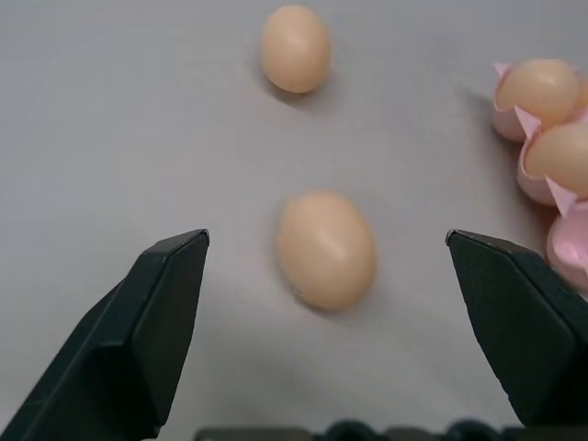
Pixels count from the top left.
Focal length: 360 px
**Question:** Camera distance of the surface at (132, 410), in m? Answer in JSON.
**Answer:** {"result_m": 0.064}

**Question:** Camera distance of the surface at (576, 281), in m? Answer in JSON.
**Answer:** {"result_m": 0.164}

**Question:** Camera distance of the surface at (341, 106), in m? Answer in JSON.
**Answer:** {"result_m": 0.211}

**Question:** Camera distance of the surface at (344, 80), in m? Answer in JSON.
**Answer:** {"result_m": 0.221}

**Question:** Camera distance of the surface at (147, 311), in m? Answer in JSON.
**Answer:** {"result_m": 0.062}

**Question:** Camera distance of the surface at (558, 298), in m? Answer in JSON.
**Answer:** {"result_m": 0.064}

